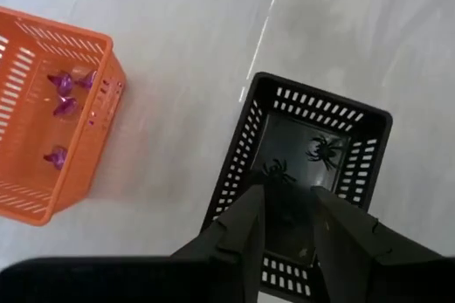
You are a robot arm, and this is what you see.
If a tool sits on the left side of the dark spider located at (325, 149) in the camera's view and pushes it sideways, will the dark spider move away from the gripper?
=> yes
To centre the dark spider, which direction would be counterproductive to pan, left or right?
=> left
